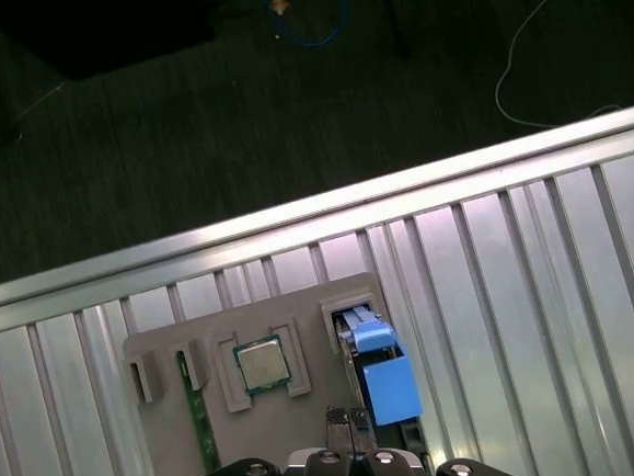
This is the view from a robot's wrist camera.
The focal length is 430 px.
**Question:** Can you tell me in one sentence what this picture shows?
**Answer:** A robot gripper hovers over a grey holder carrying computer parts, including a processor chip, a green circuit stick and a blue and black part, on a slotted metal table above a dark floor.

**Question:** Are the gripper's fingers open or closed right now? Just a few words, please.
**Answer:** Closed, or nearly so.

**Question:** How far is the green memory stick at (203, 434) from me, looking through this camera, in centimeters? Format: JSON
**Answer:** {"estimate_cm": 31.4}

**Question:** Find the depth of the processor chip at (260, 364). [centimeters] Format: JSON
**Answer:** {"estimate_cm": 32.2}

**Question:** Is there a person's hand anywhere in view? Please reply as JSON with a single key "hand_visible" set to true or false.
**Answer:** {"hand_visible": false}

